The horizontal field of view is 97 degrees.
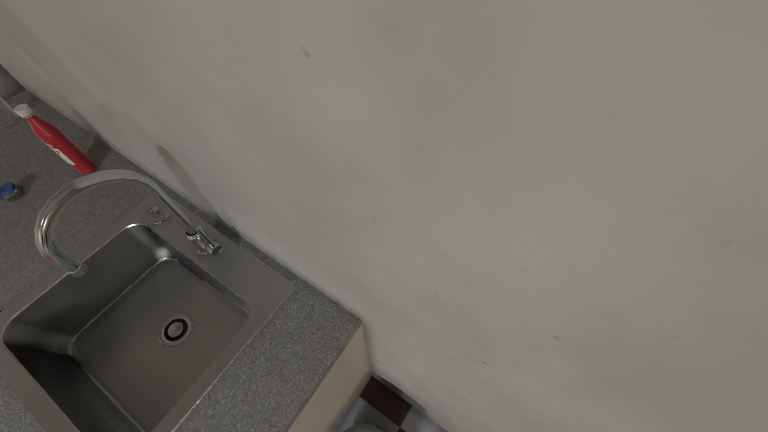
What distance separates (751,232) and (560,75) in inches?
4.59

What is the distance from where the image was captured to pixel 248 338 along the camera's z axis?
2.534 ft

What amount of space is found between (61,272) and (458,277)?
1.019 meters

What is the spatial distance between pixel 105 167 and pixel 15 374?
1.916 ft

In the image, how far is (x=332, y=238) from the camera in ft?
1.667

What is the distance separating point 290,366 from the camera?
2.443 ft

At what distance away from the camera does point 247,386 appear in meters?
0.723

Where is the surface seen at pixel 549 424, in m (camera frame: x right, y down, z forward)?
(0.270, 0.341, 0.558)

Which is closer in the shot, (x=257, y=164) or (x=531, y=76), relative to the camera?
(x=531, y=76)

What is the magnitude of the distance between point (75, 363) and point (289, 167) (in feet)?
3.158

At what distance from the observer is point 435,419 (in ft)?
4.566

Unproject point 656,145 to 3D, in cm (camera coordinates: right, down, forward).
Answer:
(12.5, -3.2, 15.7)

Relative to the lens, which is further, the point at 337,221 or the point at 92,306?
the point at 92,306

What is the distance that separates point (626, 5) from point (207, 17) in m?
0.299

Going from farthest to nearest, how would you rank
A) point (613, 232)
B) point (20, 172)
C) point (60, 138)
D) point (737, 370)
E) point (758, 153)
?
1. point (20, 172)
2. point (60, 138)
3. point (737, 370)
4. point (613, 232)
5. point (758, 153)

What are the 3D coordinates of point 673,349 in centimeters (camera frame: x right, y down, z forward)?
(21.3, 9.8, 25.2)

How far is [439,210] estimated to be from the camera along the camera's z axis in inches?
11.63

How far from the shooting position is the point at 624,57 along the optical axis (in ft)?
0.459

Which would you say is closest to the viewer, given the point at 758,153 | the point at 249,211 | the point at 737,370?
the point at 758,153

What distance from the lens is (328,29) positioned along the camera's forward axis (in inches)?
8.64

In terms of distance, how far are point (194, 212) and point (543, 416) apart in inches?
37.32

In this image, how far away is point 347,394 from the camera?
1.197 meters

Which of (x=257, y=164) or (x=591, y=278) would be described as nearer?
(x=591, y=278)
